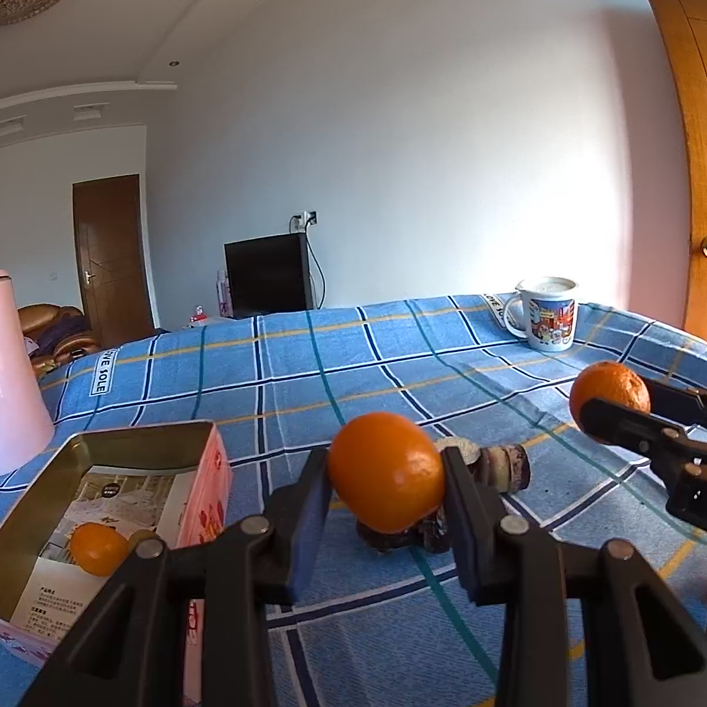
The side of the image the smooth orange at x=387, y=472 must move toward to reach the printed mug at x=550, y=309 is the right.
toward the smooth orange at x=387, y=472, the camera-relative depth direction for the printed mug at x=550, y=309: closer
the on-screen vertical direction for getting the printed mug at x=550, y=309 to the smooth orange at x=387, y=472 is down
